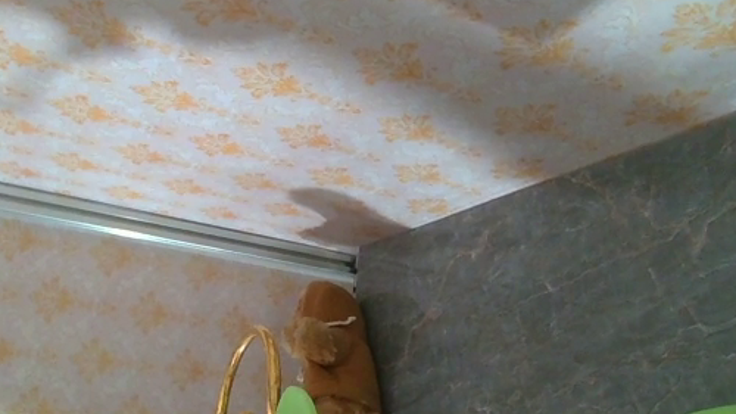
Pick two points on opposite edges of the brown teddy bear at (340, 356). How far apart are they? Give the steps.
Physical size ≈ 9.4 cm
Edges: (301, 371), (368, 347)
Size in the image = √((368 − 301)² + (371 − 347)²) = 71 px
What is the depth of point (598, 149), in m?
0.478
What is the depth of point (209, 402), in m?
0.818
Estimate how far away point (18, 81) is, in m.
0.461
